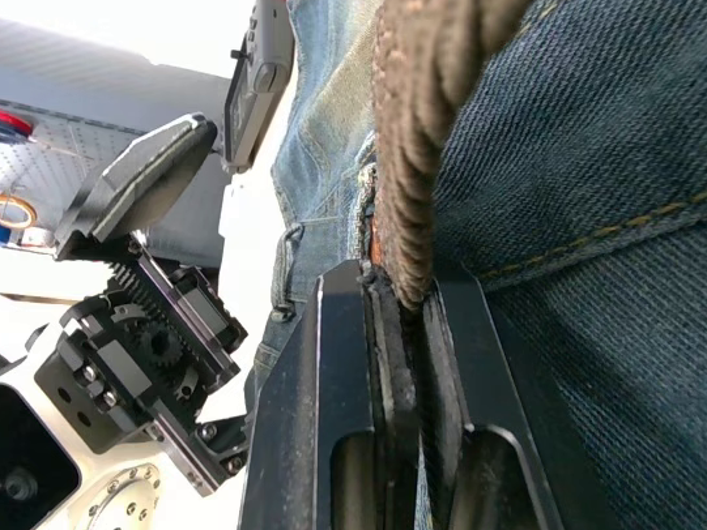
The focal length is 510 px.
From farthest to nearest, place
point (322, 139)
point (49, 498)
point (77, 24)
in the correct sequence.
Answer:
point (77, 24), point (322, 139), point (49, 498)

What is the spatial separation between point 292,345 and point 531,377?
1.22 inches

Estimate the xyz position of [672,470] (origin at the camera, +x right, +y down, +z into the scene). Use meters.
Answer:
(0.045, 0.029, 0.072)

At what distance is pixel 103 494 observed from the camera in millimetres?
204

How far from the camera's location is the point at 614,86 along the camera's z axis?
79 mm

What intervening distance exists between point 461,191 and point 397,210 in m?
0.041

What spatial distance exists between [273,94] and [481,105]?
0.457m

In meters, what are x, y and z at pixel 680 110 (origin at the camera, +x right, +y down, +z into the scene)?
(0.047, -0.022, 0.071)

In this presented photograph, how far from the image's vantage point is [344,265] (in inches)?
3.29

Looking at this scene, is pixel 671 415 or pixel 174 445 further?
pixel 174 445

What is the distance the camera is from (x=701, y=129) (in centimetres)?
6.8

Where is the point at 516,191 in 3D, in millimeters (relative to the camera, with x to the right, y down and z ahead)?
(31, -14, 94)

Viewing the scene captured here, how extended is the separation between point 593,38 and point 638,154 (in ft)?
0.070

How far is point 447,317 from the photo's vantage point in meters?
0.069

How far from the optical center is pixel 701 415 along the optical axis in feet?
0.227

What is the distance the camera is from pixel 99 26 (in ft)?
2.559

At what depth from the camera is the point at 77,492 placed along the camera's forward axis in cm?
16.8

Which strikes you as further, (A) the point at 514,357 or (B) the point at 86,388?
(B) the point at 86,388

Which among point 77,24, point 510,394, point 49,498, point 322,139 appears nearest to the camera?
point 510,394

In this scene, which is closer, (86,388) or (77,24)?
(86,388)

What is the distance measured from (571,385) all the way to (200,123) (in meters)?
0.130

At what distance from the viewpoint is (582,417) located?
3.24 inches

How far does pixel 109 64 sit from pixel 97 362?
2.719 feet
